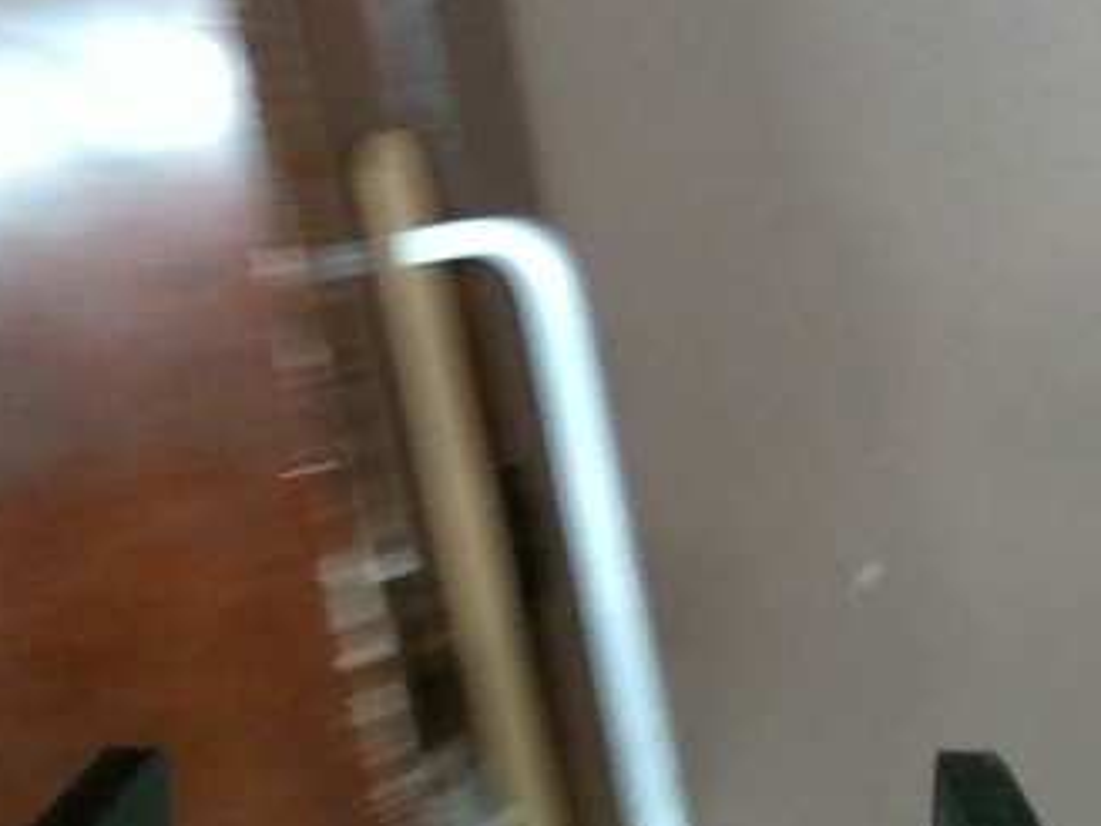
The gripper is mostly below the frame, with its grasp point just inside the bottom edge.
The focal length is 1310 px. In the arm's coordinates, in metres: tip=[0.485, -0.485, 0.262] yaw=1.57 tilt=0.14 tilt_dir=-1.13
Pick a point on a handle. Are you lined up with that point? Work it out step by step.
Handle: at (595, 582)
Going straight down, the gripper lands at: (701, 395)
Offset right in the image ≈ -0.014 m
Offset up in the image ≈ -0.014 m
Image right, in the arm's axes = (cos(yaw), sin(yaw)) = (cos(1.57), sin(1.57)) = (0.001, 1.000)
Image up, in the arm's axes = (-sin(yaw), cos(yaw)) = (-1.000, 0.001)
Move = offset right · image right + offset up · image up = -0.014 · (0.001, 1.000) + (-0.014) · (-1.000, 0.001) = (0.014, -0.014) m
New position = tip + move = (0.485, -0.485) + (0.014, -0.014) = (0.499, -0.499) m
Length of the move = √(0.014² + (-0.014)²) = 0.01980 m
Lined up (within 0.02 m)? 0.01980 < 0.02, so yes
